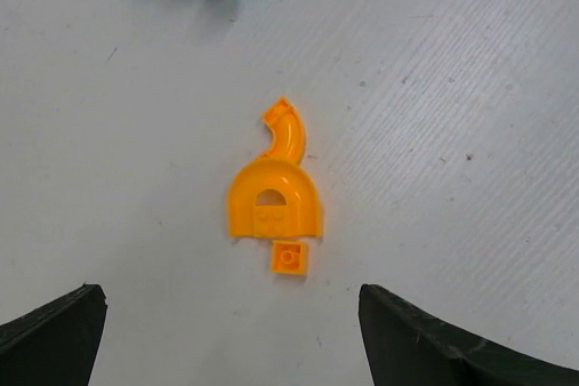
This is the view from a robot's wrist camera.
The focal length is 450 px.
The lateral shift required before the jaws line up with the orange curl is 1 in to the right.
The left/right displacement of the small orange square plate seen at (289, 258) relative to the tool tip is 1 in to the right.
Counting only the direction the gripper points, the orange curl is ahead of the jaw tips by 4 in.
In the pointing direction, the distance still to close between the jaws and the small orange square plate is 2 in.
